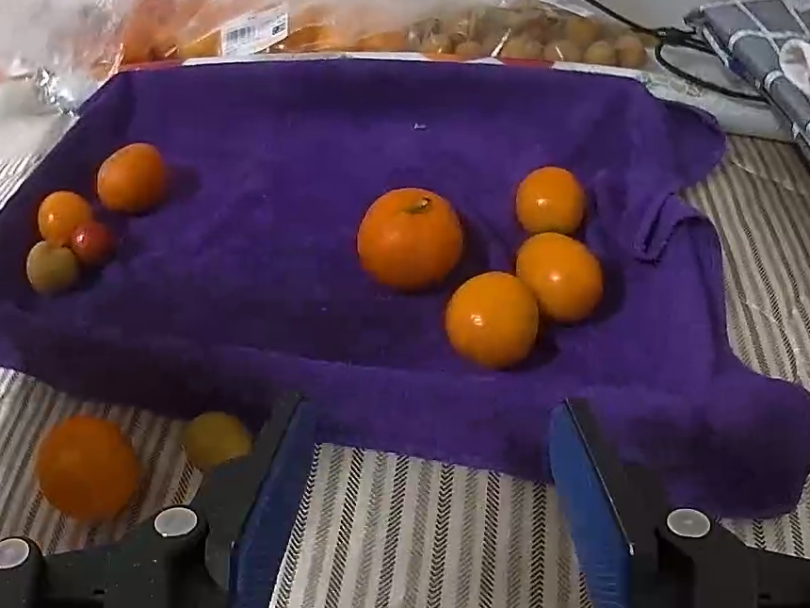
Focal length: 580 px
How broad is the large orange near x=412, y=231, in millimeters? A rough figure will do.
Answer:
Roughly 42 millimetres.
Estimate how far from the lens the large orange near x=412, y=231 is. [millimeters] A rough figure will do.
Answer:
Roughly 223 millimetres.
